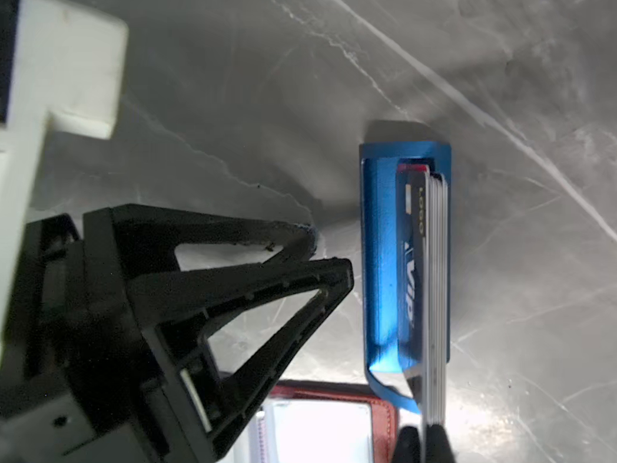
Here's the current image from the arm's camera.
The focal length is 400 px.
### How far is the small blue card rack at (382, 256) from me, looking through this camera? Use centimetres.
18.9 centimetres

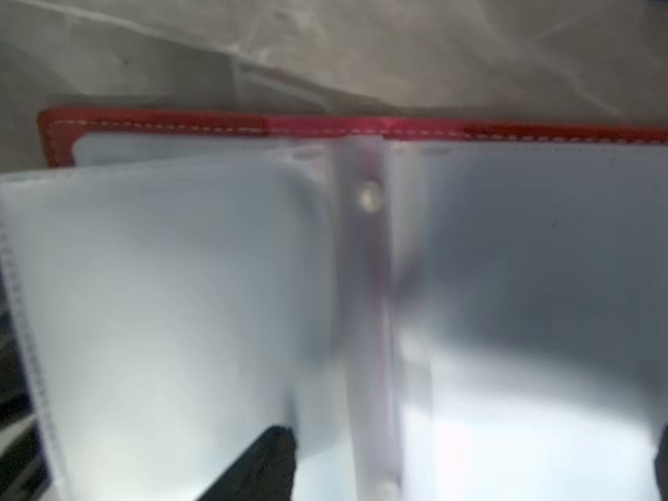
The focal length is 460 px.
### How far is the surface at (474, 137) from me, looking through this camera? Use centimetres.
9.0 centimetres

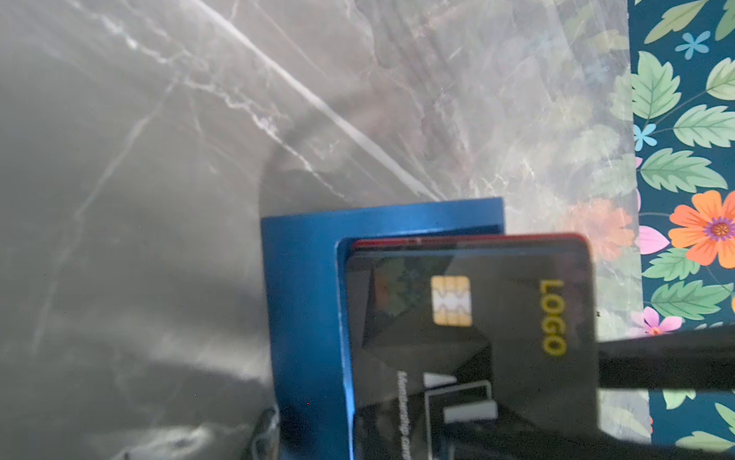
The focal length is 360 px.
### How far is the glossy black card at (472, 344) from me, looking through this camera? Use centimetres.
8.4 centimetres

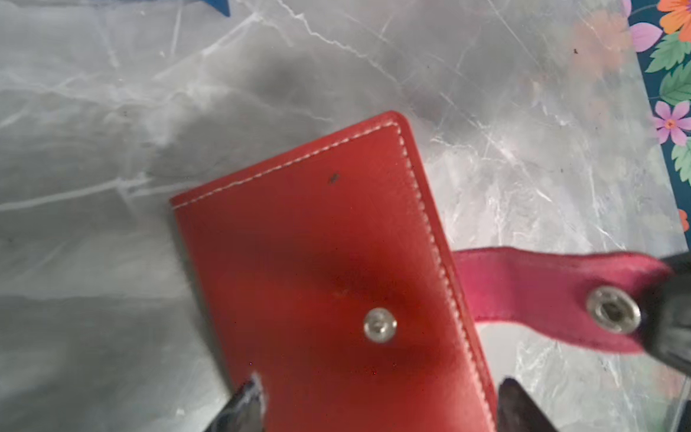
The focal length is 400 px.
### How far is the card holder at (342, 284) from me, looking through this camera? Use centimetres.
11.1 centimetres

